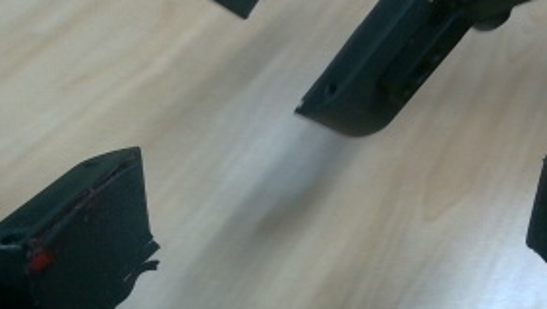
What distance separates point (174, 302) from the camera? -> 19.4 cm
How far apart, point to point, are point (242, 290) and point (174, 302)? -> 3.1 cm
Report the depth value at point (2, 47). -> 29.3 cm
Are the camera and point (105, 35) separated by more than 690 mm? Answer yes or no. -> no
